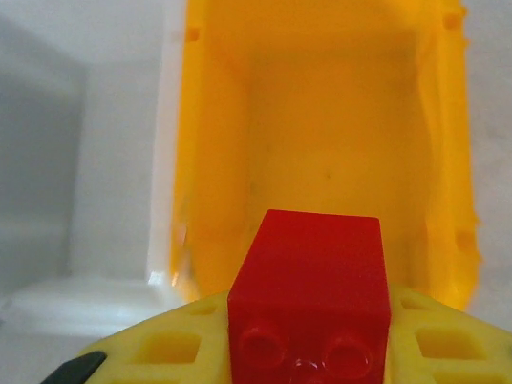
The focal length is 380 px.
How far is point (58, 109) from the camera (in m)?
0.234
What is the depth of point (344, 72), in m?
0.234
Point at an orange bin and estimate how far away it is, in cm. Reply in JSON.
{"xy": [325, 85], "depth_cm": 23.4}
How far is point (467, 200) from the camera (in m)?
0.143
